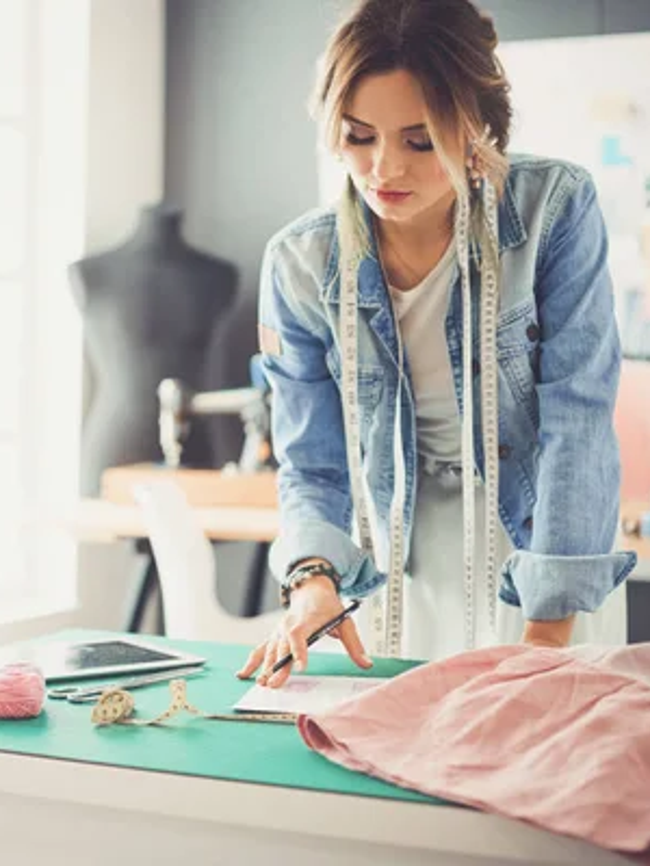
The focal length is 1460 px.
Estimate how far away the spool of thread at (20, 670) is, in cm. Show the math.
Edge pixels: (0, 667), (43, 675)
True span across the line of sight ≈ 5.5 cm
Span in the image = √((43 - 0)² + (675 - 667)²) = 44 px
Distance from the camera = focal length · true span / span in the image = 1460 · 5.5 / 44 = 182.5 cm
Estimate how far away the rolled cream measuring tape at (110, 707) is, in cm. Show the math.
Edge pixels: (91, 709), (135, 709)
True span across the line of sight ≈ 5.1 cm
Span in the image = 135 - 91 = 44 px
Distance from the camera = focal length · true span / span in the image = 1460 · 5.1 / 44 = 169.2 cm
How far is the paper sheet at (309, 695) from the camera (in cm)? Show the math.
Edge pixels: (233, 709), (385, 680)
True span across the line of sight ≈ 19.0 cm
Span in the image = √((385 - 233)² + (709 - 680)²) = 155 px
Distance from the camera = focal length · true span / span in the image = 1460 · 19.0 / 155 = 179.0 cm
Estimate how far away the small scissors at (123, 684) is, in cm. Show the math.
Edge pixels: (48, 697), (204, 670)
True span across the line of sight ≈ 20.1 cm
Span in the image = √((204 - 48)² + (697 - 670)²) = 158 px
Distance from the camera = focal length · true span / span in the image = 1460 · 20.1 / 158 = 185.7 cm
